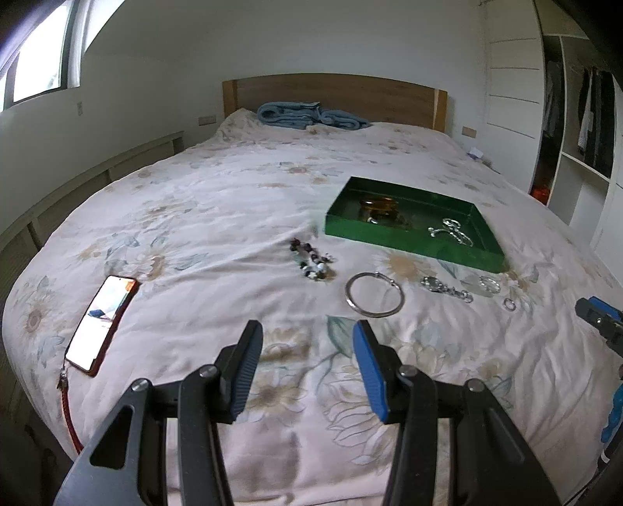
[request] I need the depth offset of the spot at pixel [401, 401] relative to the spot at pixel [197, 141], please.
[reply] Roughly -172.9cm.
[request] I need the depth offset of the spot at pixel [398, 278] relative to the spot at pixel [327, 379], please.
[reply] Roughly 9.9cm.
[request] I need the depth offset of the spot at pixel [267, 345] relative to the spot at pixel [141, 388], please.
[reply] Roughly 16.0cm.
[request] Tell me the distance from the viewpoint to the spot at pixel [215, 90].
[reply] Roughly 151.1cm.
